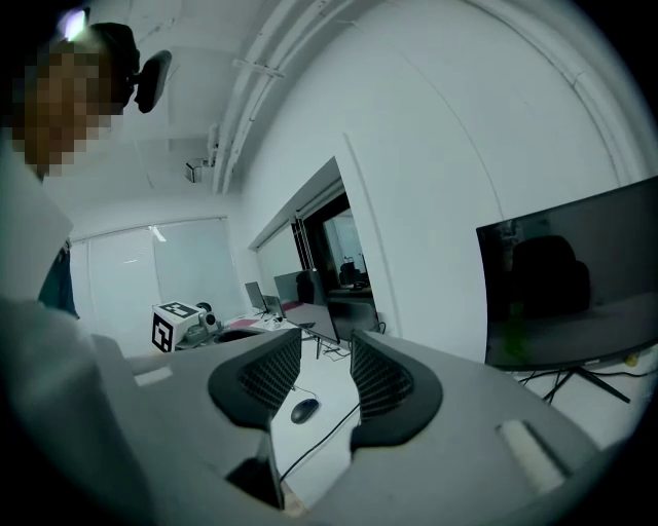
* **the point at (198, 240) camera depth:** 1911mm
* **the point at (306, 379) distance from lens:** 571mm
* **farther of the point at (245, 186) and the point at (462, 178):** the point at (245, 186)
* **the point at (349, 157) camera depth:** 685mm
* **camera-to-point at (368, 209) distance:** 664mm
